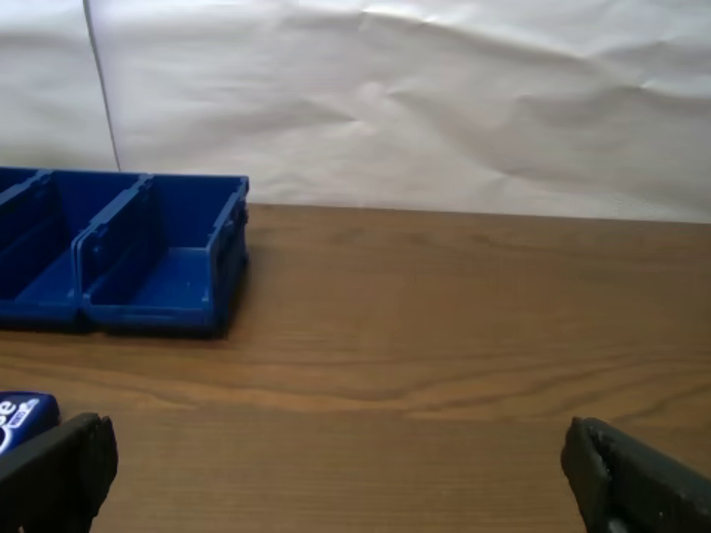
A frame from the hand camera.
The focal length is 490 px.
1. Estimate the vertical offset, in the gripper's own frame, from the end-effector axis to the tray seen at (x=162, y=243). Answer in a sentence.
For the arm to point straight at the tray seen at (x=162, y=243), its up/down shift in the end effector's frame is 13.2 cm down.
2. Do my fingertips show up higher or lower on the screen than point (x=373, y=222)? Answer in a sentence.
The fingertips are lower in the photo.
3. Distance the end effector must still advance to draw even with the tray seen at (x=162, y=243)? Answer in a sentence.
Measured along the approach axis, the fingertips are short of the tray seen at (x=162, y=243) by 36.4 cm.
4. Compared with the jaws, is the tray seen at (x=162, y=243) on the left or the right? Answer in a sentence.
The lateral correction needed for the tray seen at (x=162, y=243) is to the left.
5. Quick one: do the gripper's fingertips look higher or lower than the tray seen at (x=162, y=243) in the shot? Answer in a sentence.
In the shot, the gripper's fingertips appear lower than the tray seen at (x=162, y=243).
